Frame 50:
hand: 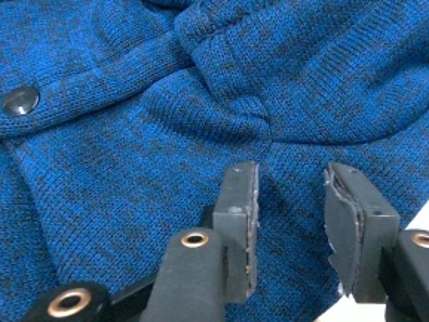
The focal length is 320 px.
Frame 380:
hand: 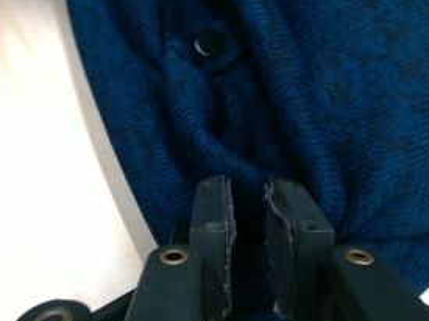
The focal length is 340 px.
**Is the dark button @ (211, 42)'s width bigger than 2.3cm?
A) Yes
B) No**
B)

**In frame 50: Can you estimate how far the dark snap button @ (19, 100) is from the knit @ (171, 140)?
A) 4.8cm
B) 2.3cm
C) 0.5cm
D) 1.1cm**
A)

